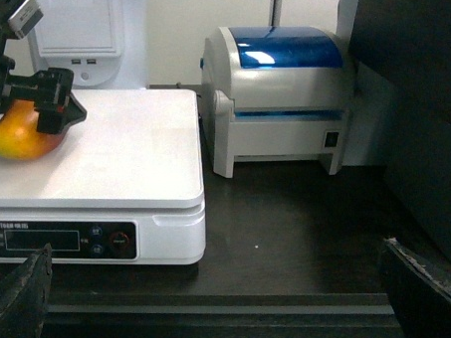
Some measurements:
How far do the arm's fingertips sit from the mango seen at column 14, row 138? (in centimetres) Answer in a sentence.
The distance from the fingertips to the mango seen at column 14, row 138 is 31.9 centimetres.
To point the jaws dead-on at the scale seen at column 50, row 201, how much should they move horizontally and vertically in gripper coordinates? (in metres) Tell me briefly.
Shift 0.120 metres left and 0.129 metres down.
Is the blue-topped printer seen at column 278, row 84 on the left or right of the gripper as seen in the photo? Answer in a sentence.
The blue-topped printer seen at column 278, row 84 is positioned to the gripper's right.
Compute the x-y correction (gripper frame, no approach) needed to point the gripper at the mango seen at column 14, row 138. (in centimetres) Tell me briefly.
You'd move 16.2 centimetres left and 9.2 centimetres down.
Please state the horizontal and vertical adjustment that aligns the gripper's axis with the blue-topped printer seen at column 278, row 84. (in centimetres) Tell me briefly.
Move the gripper 10.8 centimetres right and 8.0 centimetres down.
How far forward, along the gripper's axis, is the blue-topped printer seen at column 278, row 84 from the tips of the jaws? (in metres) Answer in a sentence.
For the fingertips to be even with the blue-topped printer seen at column 278, row 84, the arm must advance 0.388 metres.
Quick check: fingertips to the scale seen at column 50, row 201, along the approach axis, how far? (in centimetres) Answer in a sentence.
The remaining forward travel before the fingers are even with the scale seen at column 50, row 201 is 21.0 centimetres.
